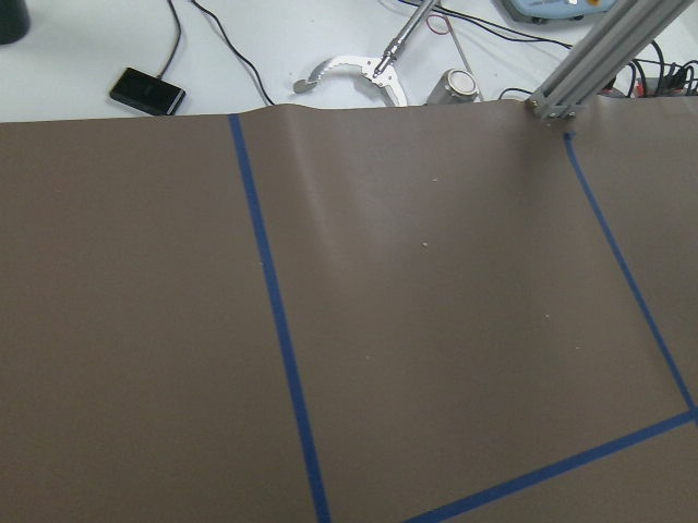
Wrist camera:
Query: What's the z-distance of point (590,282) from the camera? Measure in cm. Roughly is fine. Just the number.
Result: 55
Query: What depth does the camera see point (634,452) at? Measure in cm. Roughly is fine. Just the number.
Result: 48
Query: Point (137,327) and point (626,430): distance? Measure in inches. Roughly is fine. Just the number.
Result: 18
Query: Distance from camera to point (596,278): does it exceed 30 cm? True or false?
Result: True
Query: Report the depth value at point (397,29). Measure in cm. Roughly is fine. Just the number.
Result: 78
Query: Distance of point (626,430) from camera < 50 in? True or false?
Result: True
